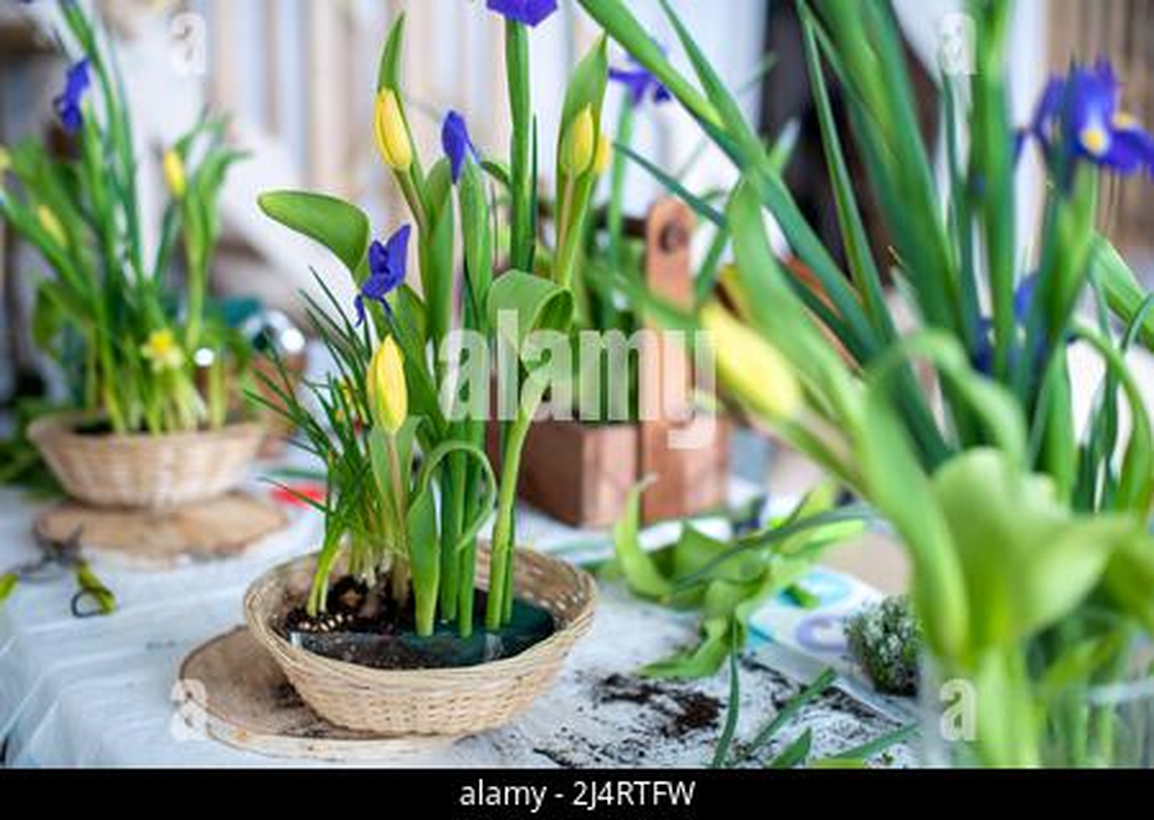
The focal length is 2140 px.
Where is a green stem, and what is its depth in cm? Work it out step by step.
Location: (521, 144)
Opposite edges: (516, 24), (526, 270)
Span in the image = √((526 − 516)² + (270 − 24)²) = 246 px
Physical span ≈ 17.5 cm
Depth = focal length × physical span ÷ span in the image = 2140 × 17.5 ÷ 246 = 152.2 cm
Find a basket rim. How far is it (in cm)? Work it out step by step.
Location: (419, 675)
Opposite edges: (252, 634), (588, 626)
Span in the image = √((588 − 252)² + (634 − 626)²) = 336 px
Physical span ≈ 24.0 cm
Depth = focal length × physical span ÷ span in the image = 2140 × 24.0 ÷ 336 = 152.9 cm
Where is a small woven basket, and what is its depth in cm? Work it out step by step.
Location: (429, 685)
Opposite edges: (283, 667), (570, 649)
Span in the image = √((570 − 283)² + (667 − 649)²) = 288 px
Physical span ≈ 20.3 cm
Depth = focal length × physical span ÷ span in the image = 2140 × 20.3 ÷ 288 = 150.8 cm
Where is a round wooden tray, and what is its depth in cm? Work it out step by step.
Location: (273, 711)
Opposite edges: (180, 672), (447, 746)
Span in the image = √((447 − 180)² + (746 − 672)²) = 277 px
Physical span ≈ 20.5 cm
Depth = focal length × physical span ÷ span in the image = 2140 × 20.5 ÷ 277 = 158.4 cm
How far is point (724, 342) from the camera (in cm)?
115.9
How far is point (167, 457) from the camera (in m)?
2.028
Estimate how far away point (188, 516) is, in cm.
205.6
